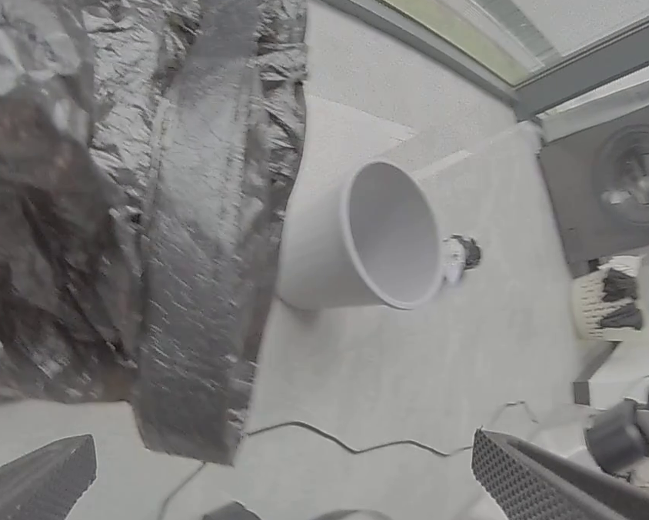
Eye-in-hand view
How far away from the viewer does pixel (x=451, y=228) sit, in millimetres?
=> 1182
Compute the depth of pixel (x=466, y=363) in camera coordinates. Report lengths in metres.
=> 1.099
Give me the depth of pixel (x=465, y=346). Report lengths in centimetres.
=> 111.2
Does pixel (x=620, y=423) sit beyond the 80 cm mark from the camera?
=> no
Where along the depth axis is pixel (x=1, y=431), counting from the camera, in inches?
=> 15.7
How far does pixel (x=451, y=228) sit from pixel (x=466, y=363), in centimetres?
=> 39.3
